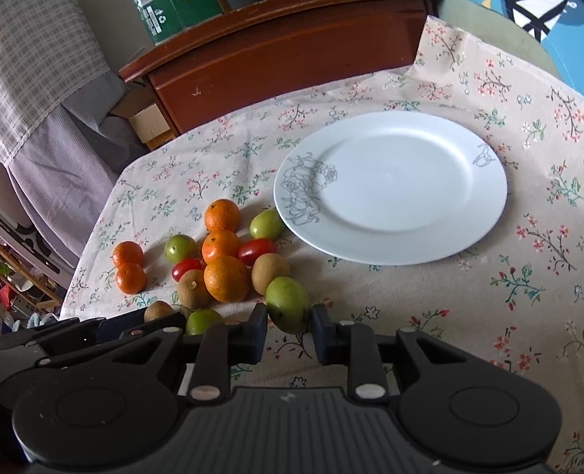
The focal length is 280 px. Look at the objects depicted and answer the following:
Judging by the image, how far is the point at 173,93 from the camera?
36.7 centimetres

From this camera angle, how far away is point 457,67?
28.4cm

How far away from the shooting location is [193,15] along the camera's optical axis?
0.888 ft

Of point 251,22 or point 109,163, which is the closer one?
point 251,22

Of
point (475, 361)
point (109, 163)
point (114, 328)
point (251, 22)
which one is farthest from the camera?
point (109, 163)

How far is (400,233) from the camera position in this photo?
0.605 ft

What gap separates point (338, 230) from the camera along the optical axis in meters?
0.201

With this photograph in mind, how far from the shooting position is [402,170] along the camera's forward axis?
230 millimetres

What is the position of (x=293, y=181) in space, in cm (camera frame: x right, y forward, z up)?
(0.1, 25.0, 5.0)

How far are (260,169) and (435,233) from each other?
7.83 inches

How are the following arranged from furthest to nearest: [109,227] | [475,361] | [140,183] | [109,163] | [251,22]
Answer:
[109,163] → [140,183] → [109,227] → [251,22] → [475,361]

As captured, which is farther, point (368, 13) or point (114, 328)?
point (368, 13)

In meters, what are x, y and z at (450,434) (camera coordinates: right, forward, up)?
(0.031, 0.038, -0.038)

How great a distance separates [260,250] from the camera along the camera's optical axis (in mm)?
204

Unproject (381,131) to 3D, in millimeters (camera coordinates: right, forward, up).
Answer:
(96, 274, 113)

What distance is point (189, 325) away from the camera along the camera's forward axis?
0.166 m

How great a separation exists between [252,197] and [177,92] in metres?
0.246

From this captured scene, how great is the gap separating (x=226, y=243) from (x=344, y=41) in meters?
0.331

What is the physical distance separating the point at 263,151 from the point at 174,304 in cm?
20.3

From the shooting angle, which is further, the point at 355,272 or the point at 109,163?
the point at 109,163

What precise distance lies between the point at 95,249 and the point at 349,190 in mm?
329

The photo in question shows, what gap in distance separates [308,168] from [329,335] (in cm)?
19.0

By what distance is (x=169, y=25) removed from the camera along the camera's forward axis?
10.89 inches
